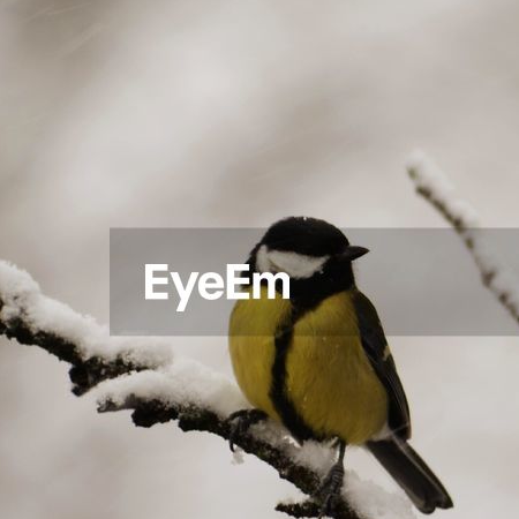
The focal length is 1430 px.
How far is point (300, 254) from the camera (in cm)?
49.1
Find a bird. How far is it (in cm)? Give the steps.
Location: (324, 359)
Edges: (265, 232), (425, 512)
Apparent span = sqrt((425 - 265)**2 + (512 - 232)**2) = 322 px
True span ~ 10.8 cm
Depth = focal length * true span / apparent span = 1430 * 10.8 / 322 = 48.0 cm
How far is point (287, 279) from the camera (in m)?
0.49
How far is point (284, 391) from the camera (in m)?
0.45
